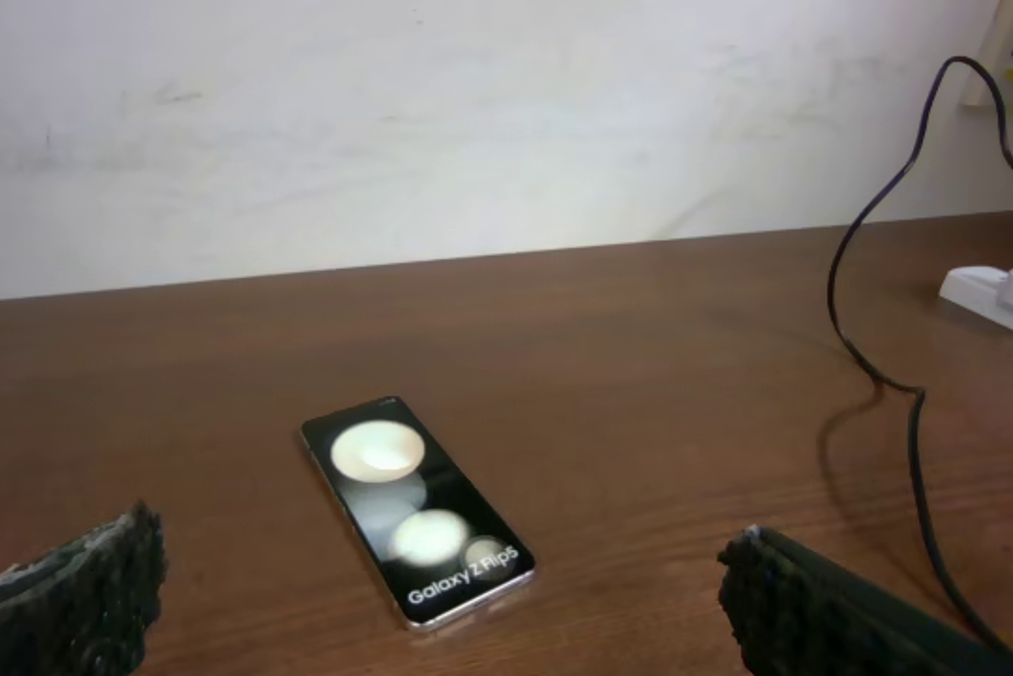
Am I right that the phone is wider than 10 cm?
No.

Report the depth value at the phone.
Approx. 30.0 cm.

